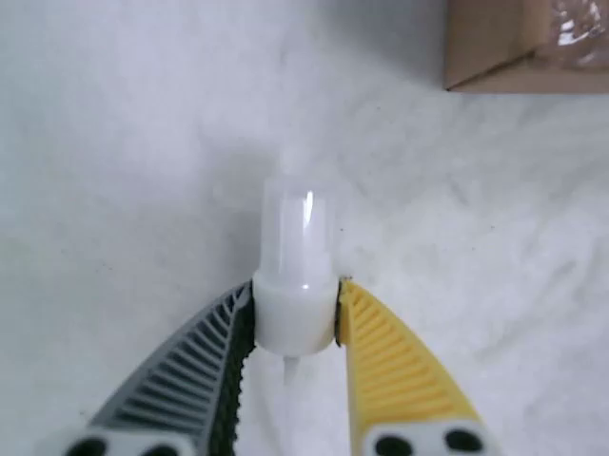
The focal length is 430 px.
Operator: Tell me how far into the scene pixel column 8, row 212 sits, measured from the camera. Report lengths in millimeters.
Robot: About 144 millimeters
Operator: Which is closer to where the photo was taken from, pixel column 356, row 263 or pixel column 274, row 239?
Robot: Pixel column 274, row 239
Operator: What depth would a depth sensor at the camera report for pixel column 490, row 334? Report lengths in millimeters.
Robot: About 142 millimeters
